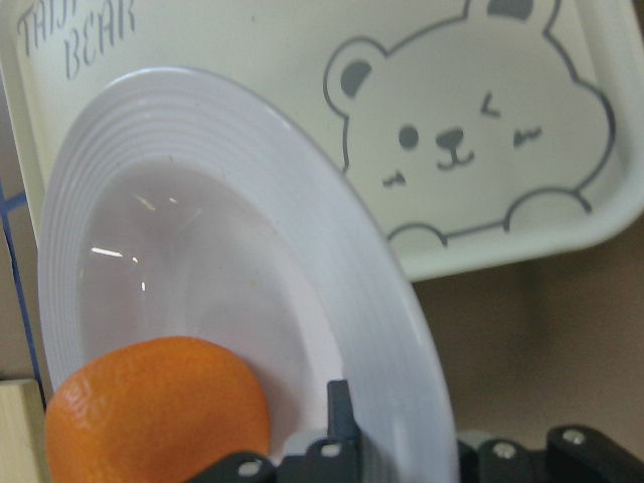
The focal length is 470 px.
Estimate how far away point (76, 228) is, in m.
0.19
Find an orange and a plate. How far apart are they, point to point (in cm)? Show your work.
Orange: at (159, 408), depth ≈ 14.3 cm
Plate: at (197, 218), depth ≈ 17.1 cm
Difference across the image ≈ 5.9 cm
Depth difference = 17.1 - 14.3 = 2.8 cm
Distance = √(difference across the image² + depth difference²) = √(5.9² + 2.8²) = 6.5 cm
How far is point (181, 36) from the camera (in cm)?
26.9
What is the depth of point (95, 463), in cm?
12.9
